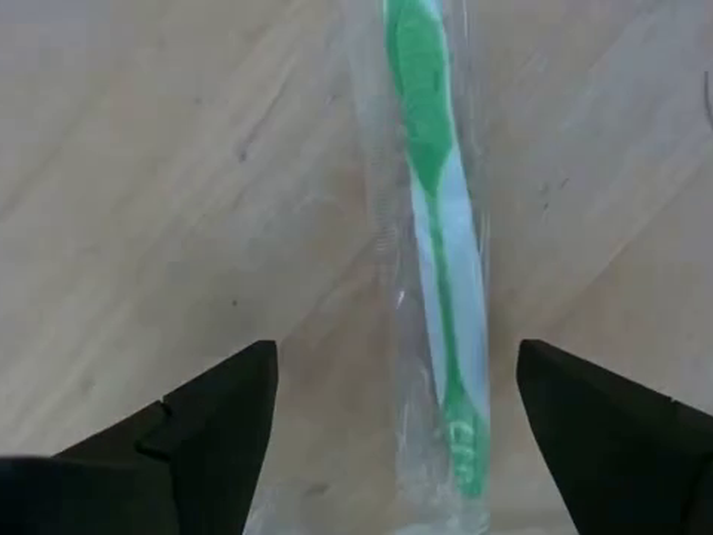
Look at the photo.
Estimate how far from the lens the point at (54, 433) is. Use cm.
11.8
Estimate the camera's range to the wrapped toothbrush located at (444, 299). Use cm.
11.6
Which one is closer up, the point at (86, 187) or the point at (651, 455)?
point at (651, 455)
In the actual world, the wrapped toothbrush located at (444, 299) is how far from the point at (86, 187) in cm?
8.7
Checking: how far is the point at (355, 241) from my camera right now in cm?
11.4
What's the camera's distance to the point at (101, 277) in cm?
11.2
What's the range from the camera to the point at (57, 237) in cm?
11.0
